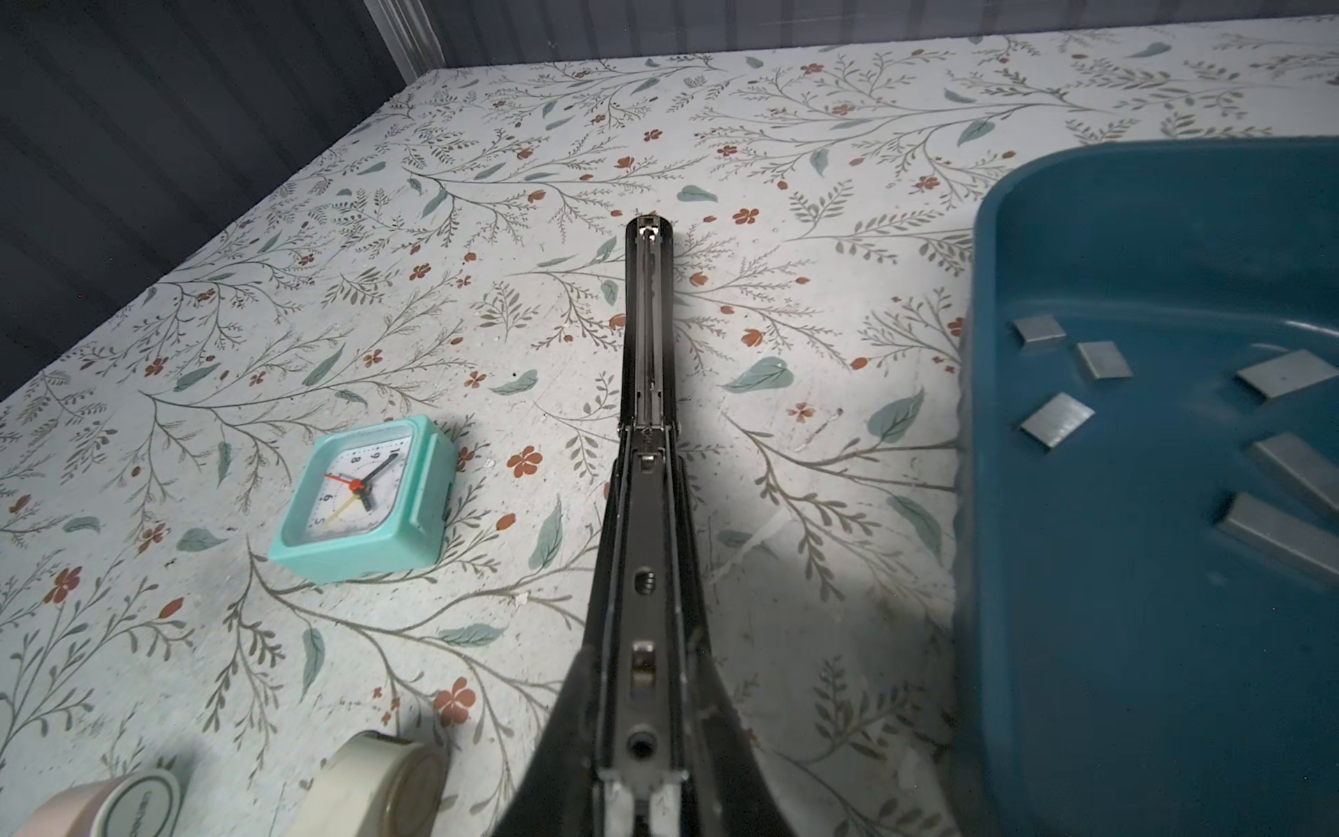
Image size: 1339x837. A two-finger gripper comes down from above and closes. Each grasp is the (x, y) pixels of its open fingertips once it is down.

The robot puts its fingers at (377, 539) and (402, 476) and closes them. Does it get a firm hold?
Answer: No

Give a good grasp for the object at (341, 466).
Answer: [[388, 598], [454, 424]]

